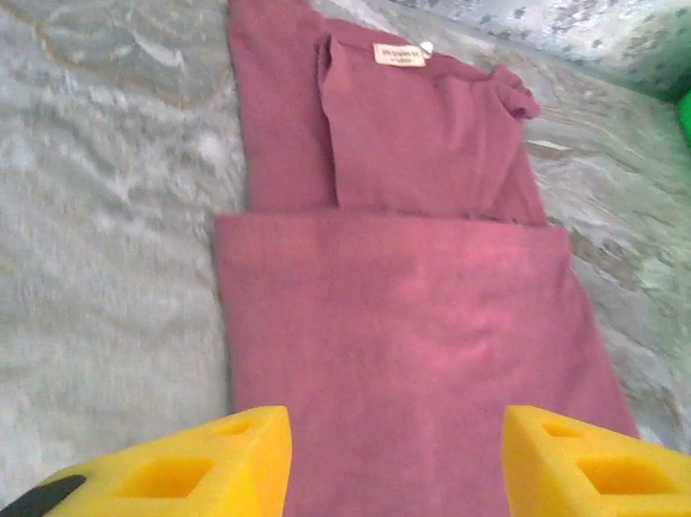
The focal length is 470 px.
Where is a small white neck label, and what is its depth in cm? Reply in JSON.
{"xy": [399, 55], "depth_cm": 37.3}
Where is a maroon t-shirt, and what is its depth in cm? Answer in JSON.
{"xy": [407, 327], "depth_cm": 28.3}
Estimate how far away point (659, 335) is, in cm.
40.0
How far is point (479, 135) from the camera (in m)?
0.372
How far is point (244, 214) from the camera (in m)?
0.261
